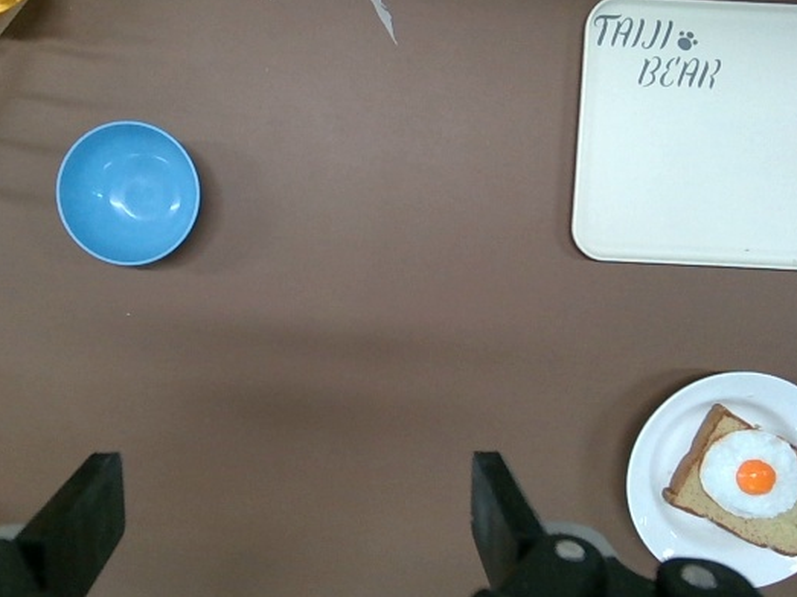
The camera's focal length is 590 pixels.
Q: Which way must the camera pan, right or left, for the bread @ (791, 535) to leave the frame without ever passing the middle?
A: Left.
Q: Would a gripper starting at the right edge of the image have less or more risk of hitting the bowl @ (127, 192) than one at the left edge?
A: Less.
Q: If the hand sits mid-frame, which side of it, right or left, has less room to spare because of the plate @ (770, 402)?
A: Right.
